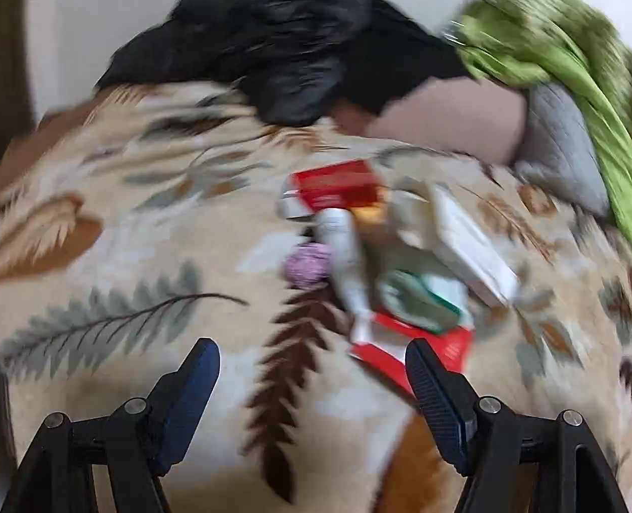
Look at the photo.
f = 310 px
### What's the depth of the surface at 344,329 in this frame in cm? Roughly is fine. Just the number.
21

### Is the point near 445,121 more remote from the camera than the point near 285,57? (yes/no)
yes

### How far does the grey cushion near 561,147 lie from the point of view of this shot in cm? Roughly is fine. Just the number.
47

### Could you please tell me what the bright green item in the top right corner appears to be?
It appears to be a soft piece of fabric, such as a blanket or throw.

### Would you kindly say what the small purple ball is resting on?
The small purple ball is resting on the leaf-patterned blanket.

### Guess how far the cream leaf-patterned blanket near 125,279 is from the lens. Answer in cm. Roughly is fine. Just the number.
20

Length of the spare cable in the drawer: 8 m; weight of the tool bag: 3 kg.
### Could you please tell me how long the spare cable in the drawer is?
The spare cable in the drawer is 8 m long.

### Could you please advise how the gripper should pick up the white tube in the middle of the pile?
Please grip it gently around its body and lift slowly, so it isn't squeezed and the items beside it aren't disturbed.

